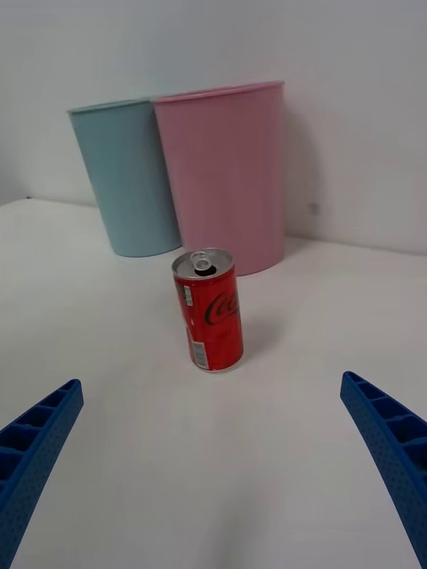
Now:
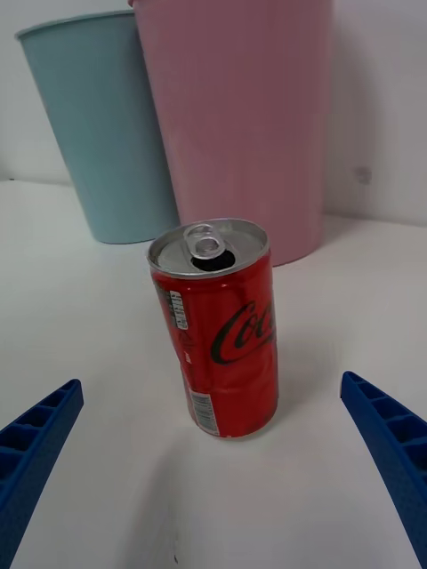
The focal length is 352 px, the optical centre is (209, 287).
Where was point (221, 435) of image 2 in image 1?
[209, 368]
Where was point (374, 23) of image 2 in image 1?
[313, 112]
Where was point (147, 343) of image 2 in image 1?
[161, 324]
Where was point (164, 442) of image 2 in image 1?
[176, 375]
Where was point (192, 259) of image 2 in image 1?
[195, 270]
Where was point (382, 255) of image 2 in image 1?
[322, 266]
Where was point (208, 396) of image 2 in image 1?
[203, 343]
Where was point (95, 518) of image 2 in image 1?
[141, 410]
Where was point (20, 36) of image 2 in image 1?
[70, 113]
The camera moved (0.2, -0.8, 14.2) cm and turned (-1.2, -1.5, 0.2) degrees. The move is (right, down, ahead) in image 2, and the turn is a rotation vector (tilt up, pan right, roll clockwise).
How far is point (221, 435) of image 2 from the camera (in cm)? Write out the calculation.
Same point in image 1: (209, 368)
Lens distortion: small
Corrected for the turn = (209, 368) rotated by (1.2, 1.5, -0.2) degrees = (218, 360)
Shift in y = 360 - 435 = -75 px
Pixels from centre = 360 - 287 = 73 px
Depth = (focal length · move down - pixels from centre · move ahead) / shift = (352 · (-0.8) - 73 · 14.2) / (-75) = (-281.6 - 1036.6) / (-75) = -1318.2 / (-75) = 17.6 cm
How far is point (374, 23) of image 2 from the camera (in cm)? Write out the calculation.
Same point in image 1: (313, 112)
Lens distortion: too large to triangulate
Estimated depth ≈ 29.9 cm
